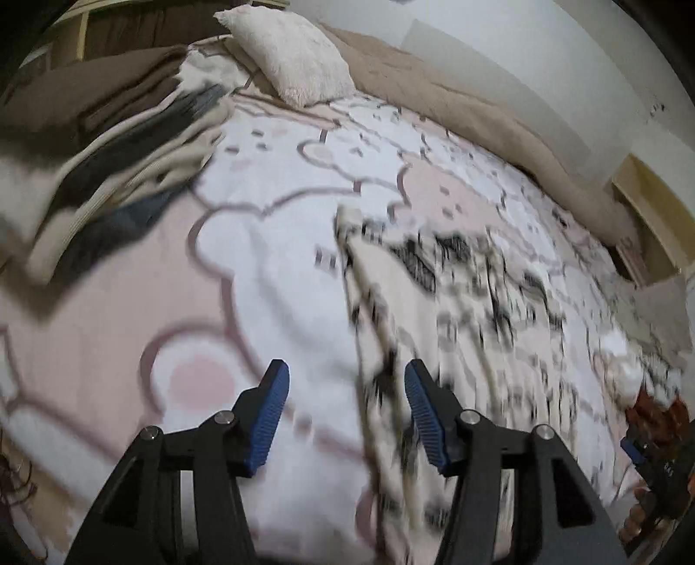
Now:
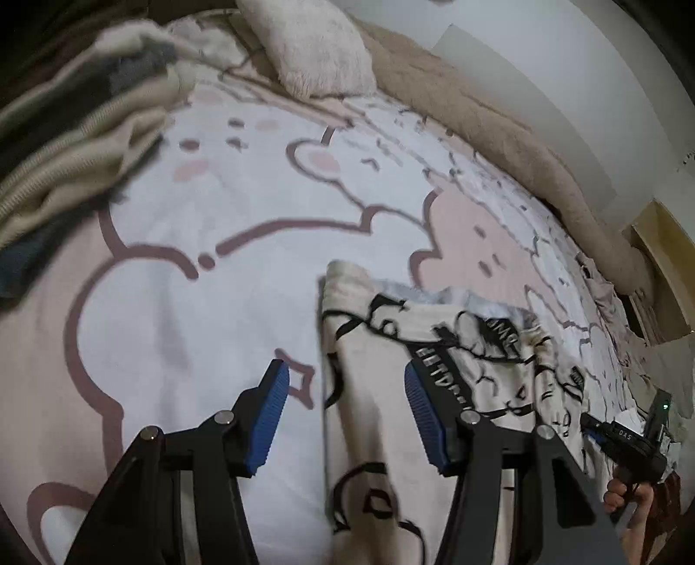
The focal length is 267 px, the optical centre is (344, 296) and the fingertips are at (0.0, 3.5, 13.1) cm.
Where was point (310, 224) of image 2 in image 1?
[322, 192]
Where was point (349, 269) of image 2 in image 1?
[349, 210]
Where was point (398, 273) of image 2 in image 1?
[380, 213]
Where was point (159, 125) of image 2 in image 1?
[220, 135]
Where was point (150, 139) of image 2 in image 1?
[215, 145]
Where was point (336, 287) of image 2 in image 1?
[342, 219]
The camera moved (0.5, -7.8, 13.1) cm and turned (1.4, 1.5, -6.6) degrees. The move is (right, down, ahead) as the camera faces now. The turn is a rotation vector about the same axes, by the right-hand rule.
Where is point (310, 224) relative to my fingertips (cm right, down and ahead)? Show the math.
Match in image 1: (322, 192)
Lens distortion: too large to triangulate
Depth by eye ≈ 21.4 cm
Right of the camera = (x − centre x) × depth ÷ focal length = (310 − 344) × 21.4 ÷ 267 = -2.7 cm
Down from the camera = (y − centre y) × depth ÷ focal length = (224 − 296) × 21.4 ÷ 267 = -5.8 cm
Offset = (right, down, depth) − fingertips = (-2.7, -5.8, 21.4) − (0.0, 3.5, 13.1) = (-2.7, -9.3, 8.3) cm
Is that point where the fingertips would close? no
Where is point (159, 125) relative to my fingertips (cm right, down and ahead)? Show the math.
Match in image 1: (220, 135)
Lens distortion: too large to triangulate
Depth by eye ≈ 14.5 cm
Right of the camera ≈ -15.3 cm
Down from the camera ≈ -14.1 cm
Offset = (right, down, depth) − fingertips = (-15.3, -14.1, 14.5) − (0.0, 3.5, 13.1) = (-15.3, -17.6, 1.4) cm
Is that point where the fingertips would close? no
